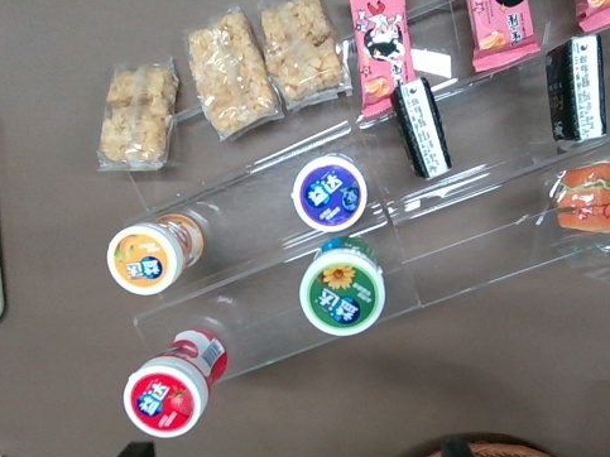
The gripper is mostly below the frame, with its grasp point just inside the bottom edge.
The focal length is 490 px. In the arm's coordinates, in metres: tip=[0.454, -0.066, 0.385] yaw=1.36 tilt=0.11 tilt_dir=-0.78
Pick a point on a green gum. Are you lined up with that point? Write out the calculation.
Green gum: at (341, 289)
Where the gripper would land: (335, 305)
Gap right in the picture ≈ 0.004 m
Gap up in the picture ≈ 0.010 m
Picture right, in the arm's axes = (cos(yaw), sin(yaw)) = (cos(1.36), sin(1.36)) = (0.209, 0.978)
Picture up, in the arm's axes = (-sin(yaw), cos(yaw)) = (-0.978, 0.209)
Move = gap right · picture right + gap up · picture up = 0.004 · (0.209, 0.978) + 0.010 · (-0.978, 0.209) = (-0.009, 0.006) m
Goal = tip + move = (0.454, -0.066) + (-0.009, 0.006) = (0.445, -0.060) m
Distance to move = √((-0.009)² + 0.006²) = 0.011 m
Lined up (within 0.02 m)? 0.011 < 0.02, so yes
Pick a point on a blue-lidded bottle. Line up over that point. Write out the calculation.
Blue-lidded bottle: at (328, 193)
Where the gripper would land: (335, 305)
Gap right in the picture ≈ -0.007 m
Gap up in the picture ≈ 0.067 m
Picture right, in the arm's axes = (cos(yaw), sin(yaw)) = (cos(1.36), sin(1.36)) = (0.209, 0.978)
Picture up, in the arm's axes = (-sin(yaw), cos(yaw)) = (-0.978, 0.209)
Move = gap right · picture right + gap up · picture up = -0.007 · (0.209, 0.978) + 0.067 · (-0.978, 0.209) = (-0.067, 0.007) m
Goal = tip + move = (0.454, -0.066) + (-0.067, 0.007) = (0.387, -0.059) m
Distance to move = √((-0.067)² + 0.007²) = 0.067 m
Lined up before the move (within 0.02 m)? 0.067 ≥ 0.02, so no
